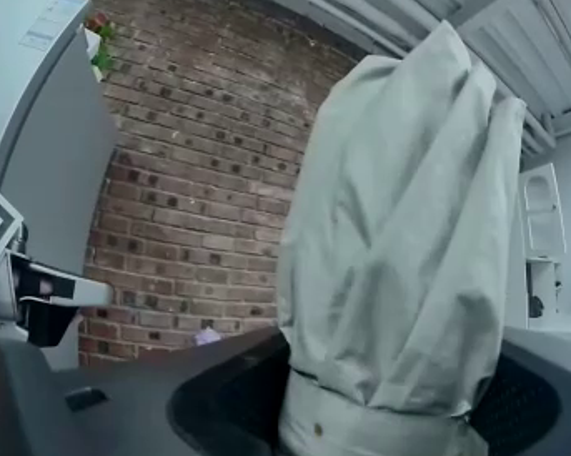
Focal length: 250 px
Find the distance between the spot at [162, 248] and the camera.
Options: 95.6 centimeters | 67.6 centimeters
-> 95.6 centimeters
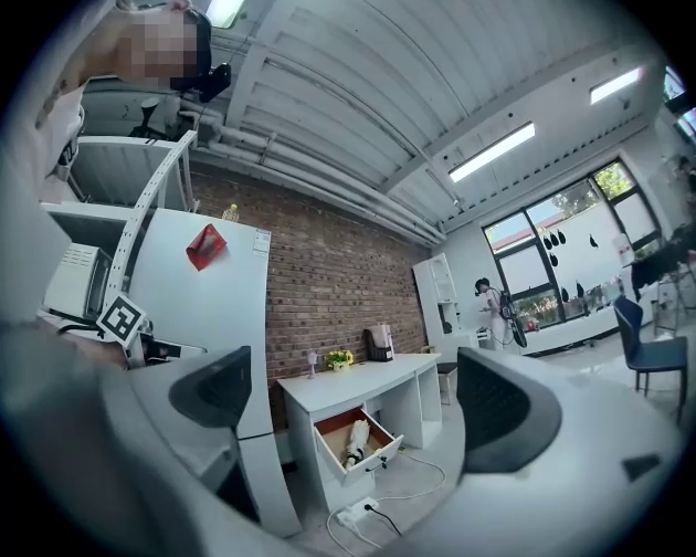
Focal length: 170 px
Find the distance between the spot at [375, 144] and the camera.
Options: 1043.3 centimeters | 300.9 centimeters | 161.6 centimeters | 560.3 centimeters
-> 161.6 centimeters
